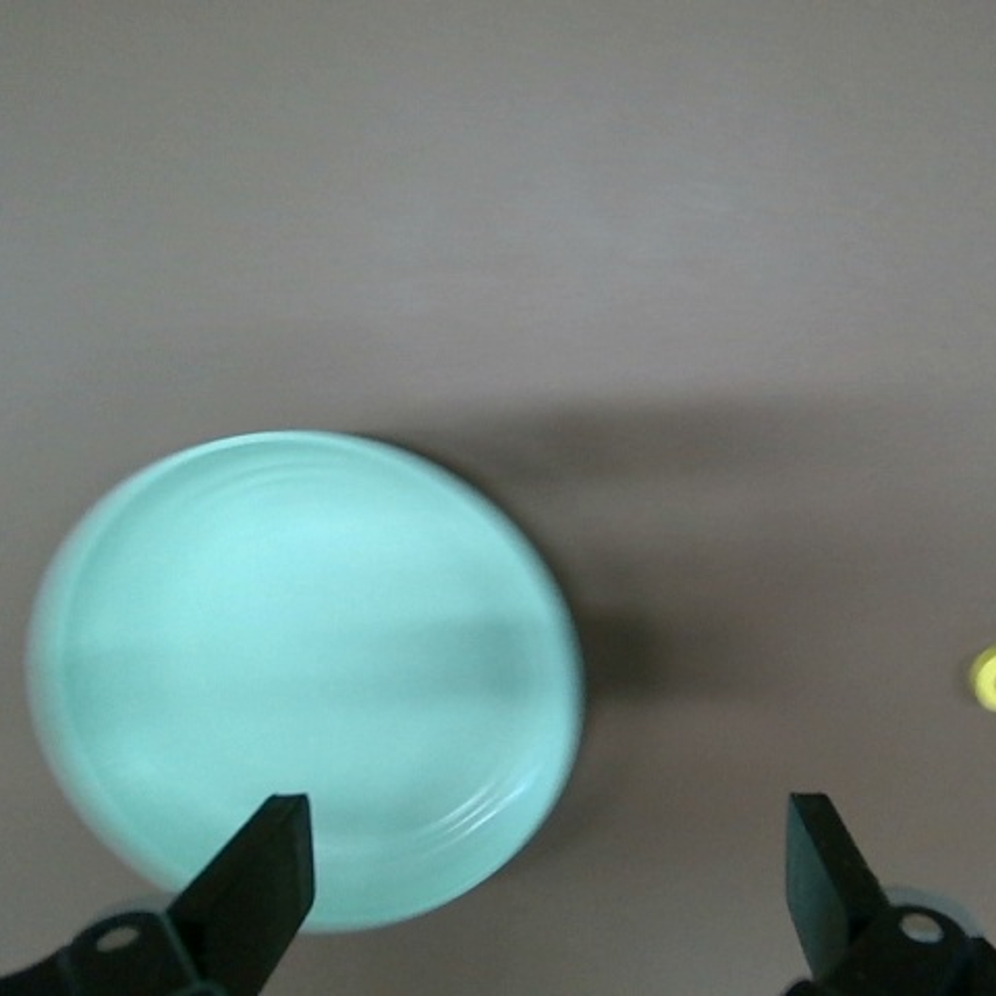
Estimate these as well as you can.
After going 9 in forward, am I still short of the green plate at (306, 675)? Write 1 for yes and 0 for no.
0
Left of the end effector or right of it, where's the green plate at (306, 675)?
To bring the tool in line with the green plate at (306, 675), nudge it left.
